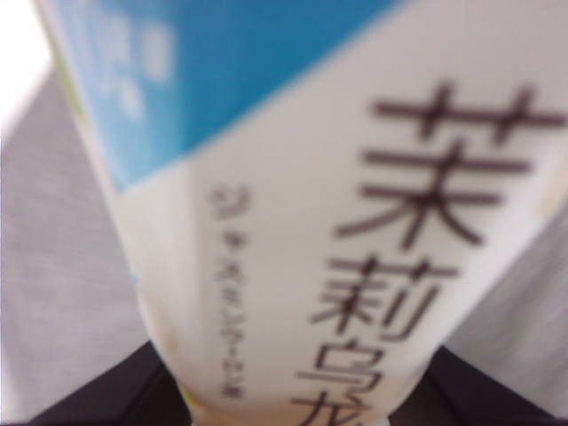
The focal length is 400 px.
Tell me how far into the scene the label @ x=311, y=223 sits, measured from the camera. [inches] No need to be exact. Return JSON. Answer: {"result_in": 2}
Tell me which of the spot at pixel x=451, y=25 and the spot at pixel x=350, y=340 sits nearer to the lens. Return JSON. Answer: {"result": "spot at pixel x=451, y=25"}
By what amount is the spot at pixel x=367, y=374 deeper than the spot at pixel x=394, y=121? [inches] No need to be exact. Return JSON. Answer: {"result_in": 1}
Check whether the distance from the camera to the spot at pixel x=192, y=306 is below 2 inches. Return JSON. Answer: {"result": false}
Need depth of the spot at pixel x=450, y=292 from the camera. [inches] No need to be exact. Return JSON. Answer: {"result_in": 6}
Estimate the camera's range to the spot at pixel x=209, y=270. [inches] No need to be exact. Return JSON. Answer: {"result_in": 2}
